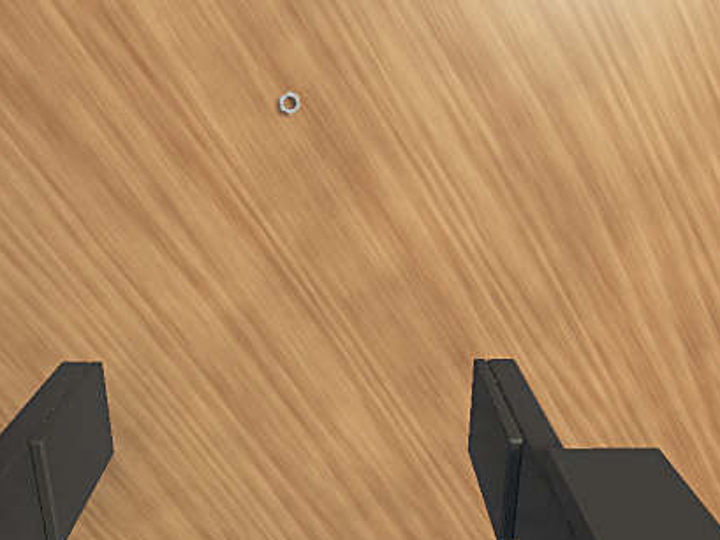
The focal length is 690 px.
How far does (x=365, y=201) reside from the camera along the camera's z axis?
0.375 m

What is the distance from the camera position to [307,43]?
13.75 inches

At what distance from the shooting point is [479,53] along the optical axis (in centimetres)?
35.6

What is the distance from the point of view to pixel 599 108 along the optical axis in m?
0.368

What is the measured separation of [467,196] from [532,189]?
36mm

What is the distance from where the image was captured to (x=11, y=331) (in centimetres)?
38.6

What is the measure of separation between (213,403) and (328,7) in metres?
0.230

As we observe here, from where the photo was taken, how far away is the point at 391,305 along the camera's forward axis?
395mm

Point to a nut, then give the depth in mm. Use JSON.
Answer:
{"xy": [296, 102], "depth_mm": 353}

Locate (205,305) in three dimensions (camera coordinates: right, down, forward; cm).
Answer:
(-8.8, 2.0, 38.8)

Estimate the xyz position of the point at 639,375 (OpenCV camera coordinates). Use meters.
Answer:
(0.168, 0.064, 0.417)

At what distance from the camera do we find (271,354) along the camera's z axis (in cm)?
39.9

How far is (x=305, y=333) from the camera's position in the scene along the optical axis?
0.397 m
